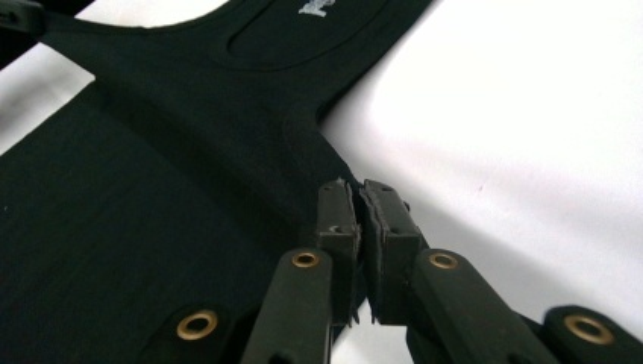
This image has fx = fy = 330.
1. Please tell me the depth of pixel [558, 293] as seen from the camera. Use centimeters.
12.9
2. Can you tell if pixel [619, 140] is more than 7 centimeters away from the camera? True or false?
True.
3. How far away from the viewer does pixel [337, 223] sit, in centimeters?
8.1
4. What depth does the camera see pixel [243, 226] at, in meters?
0.190
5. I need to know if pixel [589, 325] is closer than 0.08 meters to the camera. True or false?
True.
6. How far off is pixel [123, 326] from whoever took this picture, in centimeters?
18.2
